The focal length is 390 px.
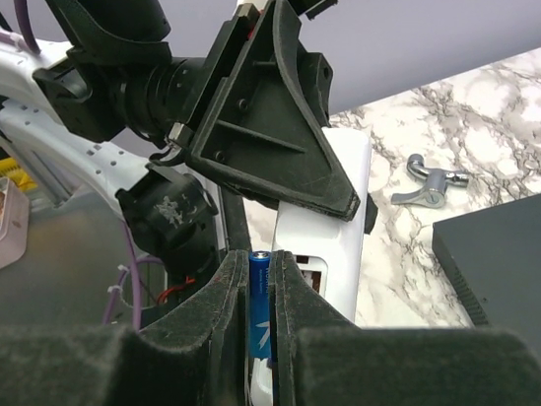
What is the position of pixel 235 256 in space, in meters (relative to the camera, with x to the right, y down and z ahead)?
(-0.012, 0.018, 0.133)

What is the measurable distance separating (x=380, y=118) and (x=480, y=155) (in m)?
0.175

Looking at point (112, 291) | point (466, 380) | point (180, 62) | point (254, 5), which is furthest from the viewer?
point (112, 291)

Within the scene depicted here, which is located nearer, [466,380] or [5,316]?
[466,380]

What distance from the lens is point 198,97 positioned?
0.205m

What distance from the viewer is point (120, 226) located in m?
0.616

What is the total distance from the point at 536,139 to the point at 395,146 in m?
0.186

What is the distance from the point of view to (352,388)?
0.031 m

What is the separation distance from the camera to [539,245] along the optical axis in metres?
0.357

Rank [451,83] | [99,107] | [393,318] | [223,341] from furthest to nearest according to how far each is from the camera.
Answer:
[451,83] > [393,318] > [99,107] > [223,341]

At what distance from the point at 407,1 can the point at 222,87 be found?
56.7 centimetres

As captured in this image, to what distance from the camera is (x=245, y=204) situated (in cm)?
58.2

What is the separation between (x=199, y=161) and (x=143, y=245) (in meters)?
0.271

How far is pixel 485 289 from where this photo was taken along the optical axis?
0.342m

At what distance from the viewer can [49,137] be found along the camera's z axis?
435mm

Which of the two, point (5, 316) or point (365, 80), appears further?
point (365, 80)

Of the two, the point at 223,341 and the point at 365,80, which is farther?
the point at 365,80

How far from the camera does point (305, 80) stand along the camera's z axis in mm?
237

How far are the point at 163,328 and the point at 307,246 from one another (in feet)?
0.355

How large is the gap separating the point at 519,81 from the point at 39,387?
2.477 feet

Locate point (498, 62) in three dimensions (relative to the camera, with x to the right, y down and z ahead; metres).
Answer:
(0.401, -0.248, 0.672)

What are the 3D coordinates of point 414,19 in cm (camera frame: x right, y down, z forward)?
(24.4, -31.2, 65.2)

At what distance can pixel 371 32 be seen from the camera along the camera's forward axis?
653 millimetres
